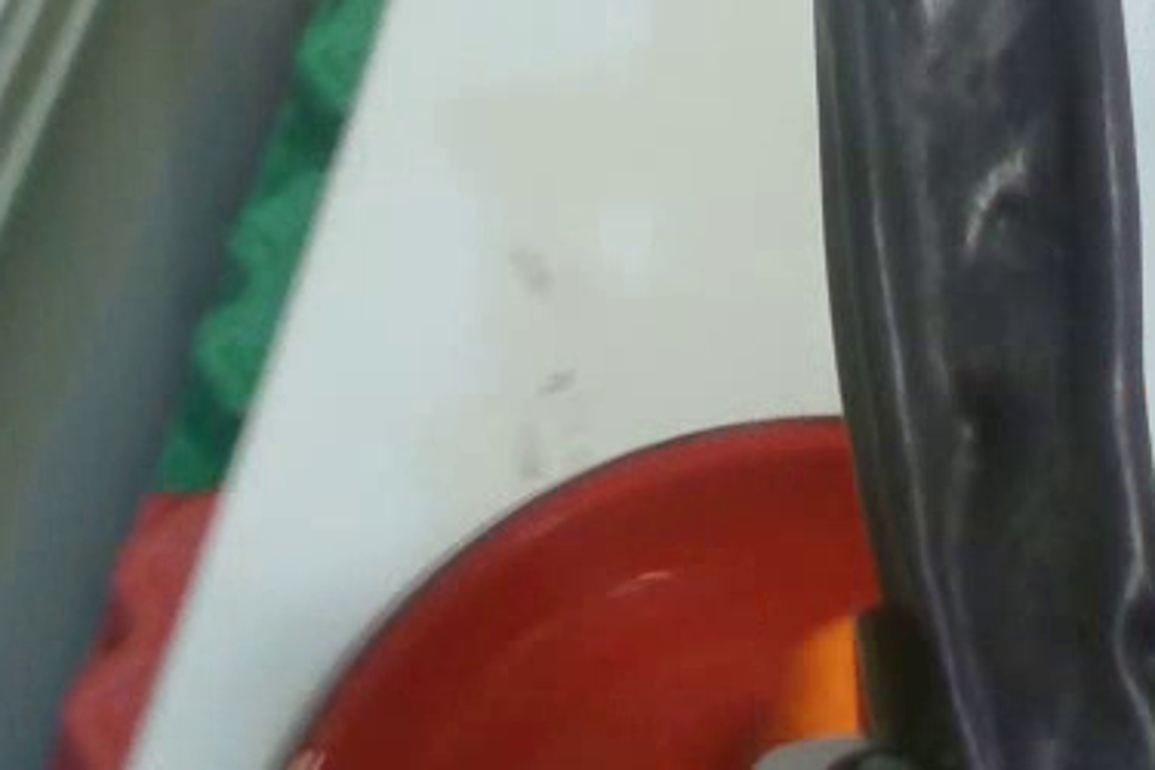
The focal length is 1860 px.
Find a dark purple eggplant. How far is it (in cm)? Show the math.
Position in the image: (968, 10)
Edge pixels: (839, 346), (1136, 314)
Span in the image = √((1136 − 839)² + (346 − 314)²) = 299 px
True span ≈ 2.9 cm
Depth = focal length × true span / span in the image = 1860 × 2.9 / 299 = 18.0 cm
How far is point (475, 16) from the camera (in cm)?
53.7
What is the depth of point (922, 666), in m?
0.160
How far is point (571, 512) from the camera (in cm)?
41.5
